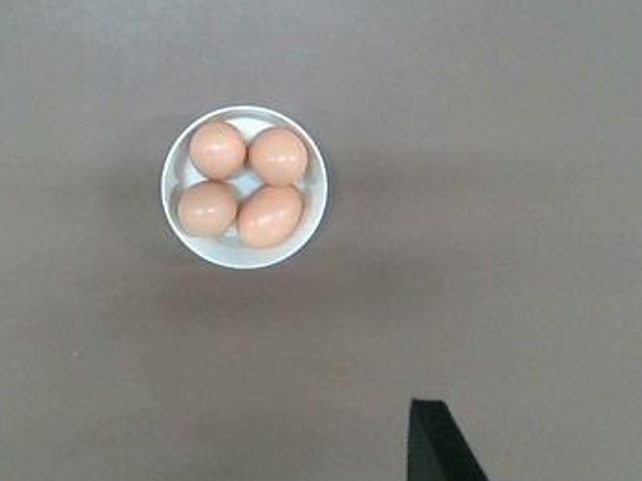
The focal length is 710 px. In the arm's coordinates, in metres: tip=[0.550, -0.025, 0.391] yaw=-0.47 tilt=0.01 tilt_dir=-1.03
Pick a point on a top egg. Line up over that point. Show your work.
Top egg: at (218, 145)
Going straight down, the gripper lands at: (228, 179)
Gap right in the picture: about -0.006 m
Gap up in the picture: about 0.026 m
Picture right, in the arm's axes = (cos(yaw), sin(yaw)) = (cos(-0.47), sin(-0.47)) = (0.892, -0.453)
Picture up, in the arm's axes = (-sin(yaw), cos(yaw)) = (0.453, 0.892)
Move = gap right * picture right + gap up * picture up = -0.006 * (0.892, -0.453) + 0.026 * (0.453, 0.892) = (0.006, 0.026) m
Goal = tip + move = (0.550, -0.025) + (0.006, 0.026) = (0.556, 0.001) m
Distance to move = sqrt(0.006^2 + 0.026^2) = 0.027 m
Lined up already (within 0.02 m)? 0.027 >= 0.02, so no
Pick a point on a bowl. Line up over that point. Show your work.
Bowl: at (225, 249)
Going straight down, the gripper lands at: (228, 179)
Gap right in the picture: about -0.003 m
Gap up in the picture: about -0.054 m
Picture right, in the arm's axes = (cos(yaw), sin(yaw)) = (cos(-0.47), sin(-0.47)) = (0.892, -0.453)
Picture up, in the arm's axes = (-sin(yaw), cos(yaw)) = (0.453, 0.892)
Move = gap right * picture right + gap up * picture up = -0.003 * (0.892, -0.453) + (-0.054) * (0.453, 0.892) = (-0.027, -0.047) m
Goal = tip + move = (0.550, -0.025) + (-0.027, -0.047) = (0.523, -0.072) m
Distance to move = sqrt((-0.027)^2 + (-0.047)^2) = 0.054 m
Lined up already (within 0.02 m)? 0.054 >= 0.02, so no
